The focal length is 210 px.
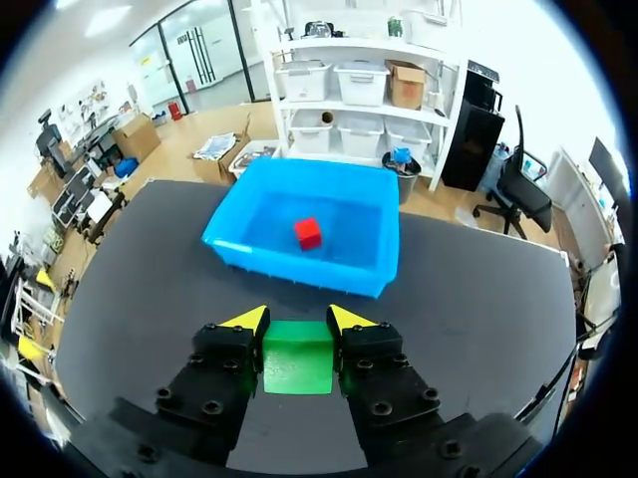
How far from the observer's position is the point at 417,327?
8.25 inches

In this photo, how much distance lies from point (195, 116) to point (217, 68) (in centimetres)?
92.4

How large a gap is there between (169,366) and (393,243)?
0.322 meters

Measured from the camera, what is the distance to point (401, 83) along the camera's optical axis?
84.7 centimetres

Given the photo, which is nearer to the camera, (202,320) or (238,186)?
(202,320)

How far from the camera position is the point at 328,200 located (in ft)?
1.113

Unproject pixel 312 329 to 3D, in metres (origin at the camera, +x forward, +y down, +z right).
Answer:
(0.102, 0.050, 0.003)

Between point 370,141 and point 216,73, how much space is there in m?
3.089

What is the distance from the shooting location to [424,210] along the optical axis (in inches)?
48.02

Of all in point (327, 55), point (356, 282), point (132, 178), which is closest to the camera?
point (356, 282)

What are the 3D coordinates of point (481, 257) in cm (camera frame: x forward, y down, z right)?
(24.6, 3.9, 27.5)

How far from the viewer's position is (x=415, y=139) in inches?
43.59

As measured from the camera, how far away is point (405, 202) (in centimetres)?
125.2

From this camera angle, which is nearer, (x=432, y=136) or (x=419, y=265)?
(x=419, y=265)

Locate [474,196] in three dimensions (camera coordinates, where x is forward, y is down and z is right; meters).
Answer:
(1.253, -0.283, 1.303)

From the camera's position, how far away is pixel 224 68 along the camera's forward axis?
2.431 m

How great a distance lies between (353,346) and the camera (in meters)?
0.073

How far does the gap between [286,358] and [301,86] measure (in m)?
1.302

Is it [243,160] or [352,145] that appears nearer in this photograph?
[352,145]

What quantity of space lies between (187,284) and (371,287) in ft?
0.837

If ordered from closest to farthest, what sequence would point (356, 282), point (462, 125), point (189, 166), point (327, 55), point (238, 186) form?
point (356, 282)
point (238, 186)
point (462, 125)
point (327, 55)
point (189, 166)

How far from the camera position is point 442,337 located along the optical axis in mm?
195

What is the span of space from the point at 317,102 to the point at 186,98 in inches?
134.33
